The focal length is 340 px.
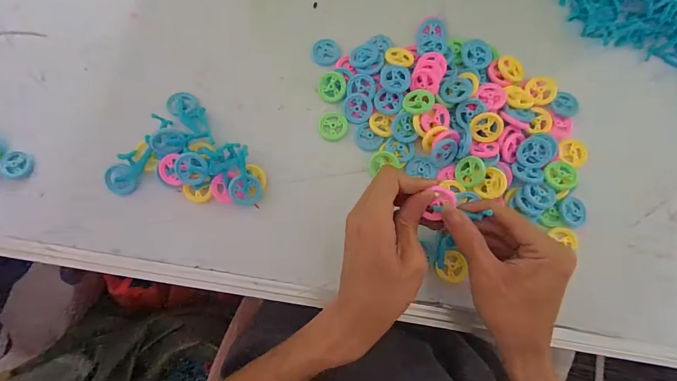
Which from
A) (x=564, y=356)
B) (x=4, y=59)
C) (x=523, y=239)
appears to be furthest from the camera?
(x=564, y=356)

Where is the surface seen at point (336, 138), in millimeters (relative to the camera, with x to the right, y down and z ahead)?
(-2, -53, 345)

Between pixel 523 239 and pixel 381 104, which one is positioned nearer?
pixel 523 239

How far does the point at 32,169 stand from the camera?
341 mm

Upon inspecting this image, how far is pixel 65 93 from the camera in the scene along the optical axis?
35.0 cm

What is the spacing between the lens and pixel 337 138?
0.34 meters

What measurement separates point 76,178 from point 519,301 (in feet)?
1.35

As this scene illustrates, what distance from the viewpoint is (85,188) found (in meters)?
0.34

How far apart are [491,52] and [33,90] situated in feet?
1.55

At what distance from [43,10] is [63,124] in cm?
13.2

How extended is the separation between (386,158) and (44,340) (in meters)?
0.66

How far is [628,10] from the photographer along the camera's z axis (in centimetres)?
35.5

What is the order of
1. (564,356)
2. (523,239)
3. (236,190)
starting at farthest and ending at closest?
(564,356) > (236,190) > (523,239)

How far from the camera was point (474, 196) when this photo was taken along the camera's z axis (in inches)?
12.49

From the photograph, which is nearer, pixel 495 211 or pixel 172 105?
pixel 495 211

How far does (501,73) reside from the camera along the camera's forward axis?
0.34 metres

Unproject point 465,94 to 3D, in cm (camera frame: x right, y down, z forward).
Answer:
(12.2, -9.2, 32.8)

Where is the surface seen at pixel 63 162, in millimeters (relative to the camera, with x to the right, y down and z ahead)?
(-275, -28, 340)

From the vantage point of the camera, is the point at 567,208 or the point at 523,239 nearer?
the point at 523,239

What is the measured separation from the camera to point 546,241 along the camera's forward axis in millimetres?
240

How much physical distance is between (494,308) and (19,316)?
658 mm

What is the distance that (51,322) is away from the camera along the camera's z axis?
1.891ft

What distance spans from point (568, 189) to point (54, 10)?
557mm
